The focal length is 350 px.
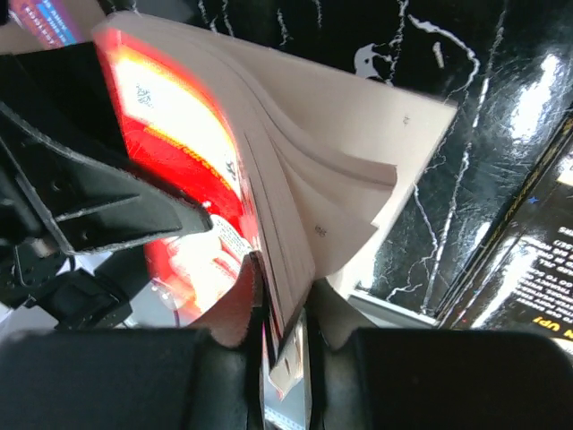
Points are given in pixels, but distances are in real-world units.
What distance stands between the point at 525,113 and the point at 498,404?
167 mm

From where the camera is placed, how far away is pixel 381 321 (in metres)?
0.319

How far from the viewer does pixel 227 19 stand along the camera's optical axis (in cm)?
20.0

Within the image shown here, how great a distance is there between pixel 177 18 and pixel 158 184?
121 mm

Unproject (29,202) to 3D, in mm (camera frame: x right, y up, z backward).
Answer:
(-137, 9, -182)

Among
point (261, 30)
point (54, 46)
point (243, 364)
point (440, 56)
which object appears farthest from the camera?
point (54, 46)

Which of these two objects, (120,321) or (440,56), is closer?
(440,56)

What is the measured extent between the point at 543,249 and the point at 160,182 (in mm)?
190

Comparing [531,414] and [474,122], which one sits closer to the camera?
[531,414]

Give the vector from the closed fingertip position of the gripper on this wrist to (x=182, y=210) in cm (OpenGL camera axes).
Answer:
(-5.0, 2.3, -1.8)

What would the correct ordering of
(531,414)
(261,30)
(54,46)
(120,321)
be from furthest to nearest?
(120,321)
(54,46)
(261,30)
(531,414)

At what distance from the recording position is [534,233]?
0.556 ft

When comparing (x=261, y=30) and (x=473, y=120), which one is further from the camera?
(x=261, y=30)

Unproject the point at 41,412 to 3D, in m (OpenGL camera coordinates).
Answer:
(-0.021, -0.016, -0.029)

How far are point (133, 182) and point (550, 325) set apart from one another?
24.0cm

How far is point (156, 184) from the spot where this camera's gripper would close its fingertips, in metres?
0.073

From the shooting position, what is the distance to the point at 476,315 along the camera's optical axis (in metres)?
0.225

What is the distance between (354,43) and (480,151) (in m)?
0.084

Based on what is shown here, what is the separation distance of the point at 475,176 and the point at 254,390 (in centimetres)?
17.0

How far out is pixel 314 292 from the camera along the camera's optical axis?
0.331ft

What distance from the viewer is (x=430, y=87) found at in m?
0.169

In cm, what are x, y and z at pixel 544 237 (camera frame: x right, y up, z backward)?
(12.4, -0.9, -16.8)

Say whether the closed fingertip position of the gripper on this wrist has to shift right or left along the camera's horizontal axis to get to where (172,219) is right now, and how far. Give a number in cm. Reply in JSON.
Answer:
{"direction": "left", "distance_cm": 5.6}

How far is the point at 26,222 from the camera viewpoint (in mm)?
187

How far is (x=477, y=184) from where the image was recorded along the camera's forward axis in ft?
0.619

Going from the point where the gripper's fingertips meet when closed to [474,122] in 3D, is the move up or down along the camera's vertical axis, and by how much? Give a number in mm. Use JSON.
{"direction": "up", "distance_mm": 66}

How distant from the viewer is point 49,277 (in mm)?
289
